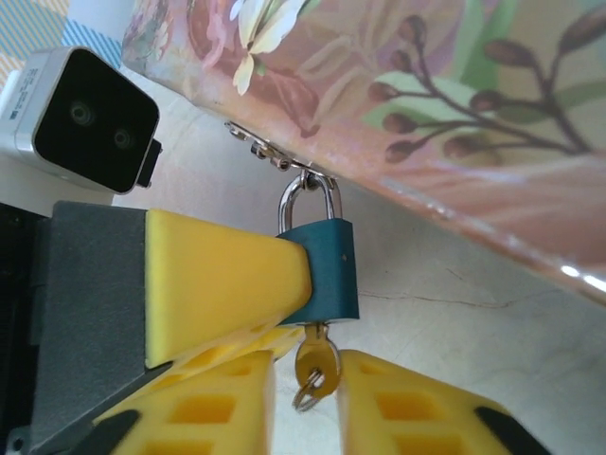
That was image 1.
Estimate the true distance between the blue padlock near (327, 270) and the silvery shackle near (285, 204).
1.1 inches.
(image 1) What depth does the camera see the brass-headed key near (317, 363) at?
3.5 inches.
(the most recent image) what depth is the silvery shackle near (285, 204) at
4.3 inches.
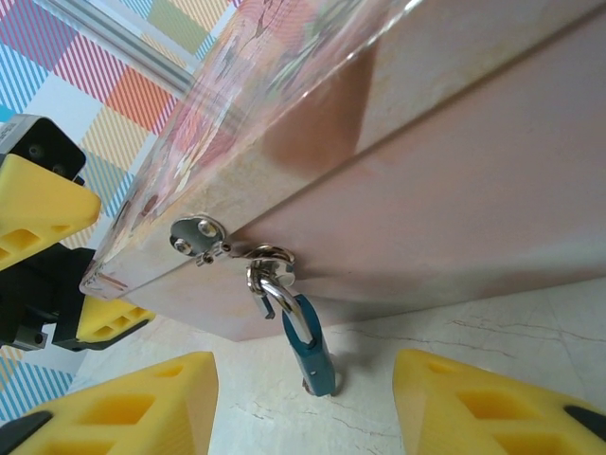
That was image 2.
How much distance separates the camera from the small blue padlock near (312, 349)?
4.6 inches.
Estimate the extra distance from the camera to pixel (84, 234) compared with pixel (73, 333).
16.7 inches.
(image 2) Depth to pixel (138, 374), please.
3.0 inches.
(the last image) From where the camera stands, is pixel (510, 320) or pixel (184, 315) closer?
Pixel (510, 320).
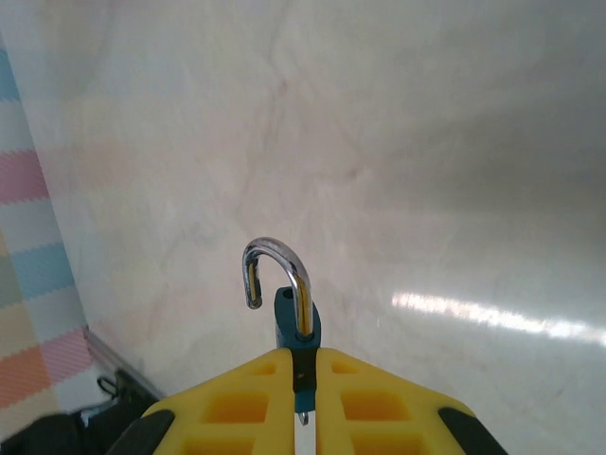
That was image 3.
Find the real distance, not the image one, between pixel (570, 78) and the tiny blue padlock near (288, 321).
3.9 inches.
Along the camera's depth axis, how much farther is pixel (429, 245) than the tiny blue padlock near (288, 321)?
1.6 inches.
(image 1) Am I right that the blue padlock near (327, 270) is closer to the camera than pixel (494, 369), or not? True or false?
True.
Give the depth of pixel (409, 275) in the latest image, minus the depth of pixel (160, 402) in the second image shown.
3.3 inches.
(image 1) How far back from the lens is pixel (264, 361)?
3.2 inches.
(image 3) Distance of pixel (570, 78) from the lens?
3.8 inches.
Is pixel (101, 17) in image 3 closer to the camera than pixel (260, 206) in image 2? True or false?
False.
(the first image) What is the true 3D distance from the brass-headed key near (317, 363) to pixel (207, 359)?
1.0 inches.
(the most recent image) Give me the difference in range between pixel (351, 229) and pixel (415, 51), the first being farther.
1.6 inches.
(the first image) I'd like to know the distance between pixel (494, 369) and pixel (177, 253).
3.9 inches.
